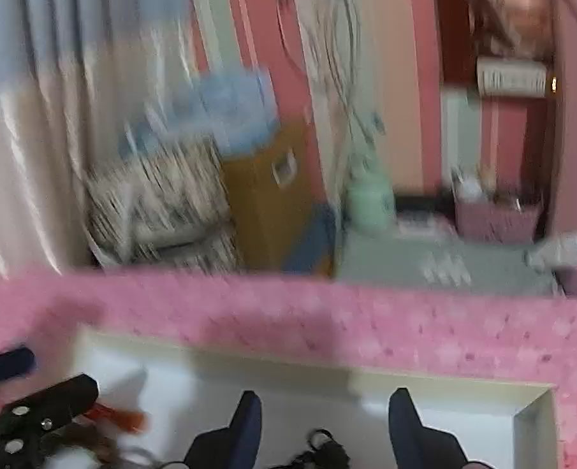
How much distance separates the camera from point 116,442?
0.705 ft

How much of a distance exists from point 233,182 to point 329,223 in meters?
0.35

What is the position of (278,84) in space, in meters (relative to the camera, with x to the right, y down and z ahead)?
(-0.027, -0.354, 0.880)

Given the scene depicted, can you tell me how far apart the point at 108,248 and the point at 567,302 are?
646mm

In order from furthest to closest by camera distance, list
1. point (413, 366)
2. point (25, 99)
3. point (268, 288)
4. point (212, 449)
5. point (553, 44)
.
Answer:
point (553, 44) > point (25, 99) > point (268, 288) > point (413, 366) > point (212, 449)

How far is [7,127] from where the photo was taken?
16.85 inches

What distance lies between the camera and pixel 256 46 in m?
0.84

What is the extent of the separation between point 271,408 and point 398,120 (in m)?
0.75

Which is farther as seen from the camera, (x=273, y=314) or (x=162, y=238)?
(x=162, y=238)

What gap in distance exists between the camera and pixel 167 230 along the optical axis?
24.36 inches

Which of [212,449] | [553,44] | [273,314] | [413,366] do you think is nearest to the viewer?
[212,449]

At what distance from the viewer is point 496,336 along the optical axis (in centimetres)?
22.8

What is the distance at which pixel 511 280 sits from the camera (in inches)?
26.69

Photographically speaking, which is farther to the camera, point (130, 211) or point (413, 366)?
point (130, 211)

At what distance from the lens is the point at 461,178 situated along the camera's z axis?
784mm

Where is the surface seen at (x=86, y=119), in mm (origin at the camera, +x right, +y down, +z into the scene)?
(-348, -209, 598)

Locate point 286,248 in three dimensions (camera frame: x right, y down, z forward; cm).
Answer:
(-0.4, 3.1, 86.0)

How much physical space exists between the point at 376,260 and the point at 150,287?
1.819ft

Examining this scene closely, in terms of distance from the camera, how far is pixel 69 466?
0.21m

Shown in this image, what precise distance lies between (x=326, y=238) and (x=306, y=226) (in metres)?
0.06

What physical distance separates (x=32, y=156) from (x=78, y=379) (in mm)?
433

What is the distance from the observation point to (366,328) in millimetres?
258
